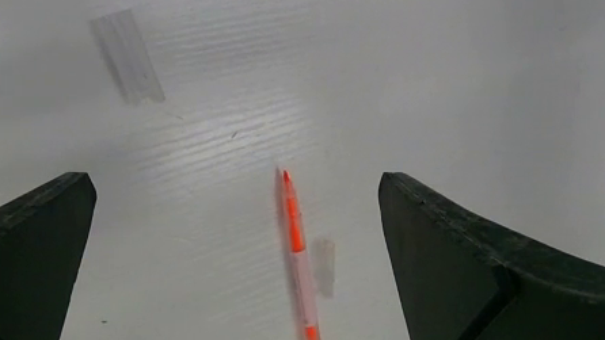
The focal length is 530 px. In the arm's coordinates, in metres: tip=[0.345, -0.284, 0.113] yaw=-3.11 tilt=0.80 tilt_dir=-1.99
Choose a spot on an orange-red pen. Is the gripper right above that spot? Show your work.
Orange-red pen: pixel (303, 281)
Where the gripper would land: (152, 124)
Gap right in the picture ~ 0.080 m
Gap up in the picture ~ -0.095 m
Picture right, in the arm's axes = (cos(yaw), sin(yaw)) = (cos(-3.11), sin(-3.11)) = (-1.000, -0.032)
Picture up, in the arm's axes = (-sin(yaw), cos(yaw)) = (0.032, -1.000)
Move = gap right * picture right + gap up * picture up = 0.080 * (-1.000, -0.032) + (-0.095) * (0.032, -1.000) = (-0.083, 0.092) m
Target = tip + move = (0.345, -0.284) + (-0.083, 0.092) = (0.262, -0.192) m
Distance to move = sqrt((-0.083)**2 + 0.092**2) = 0.124 m
Lined up (within 0.02 m)? 0.124 >= 0.02, so no
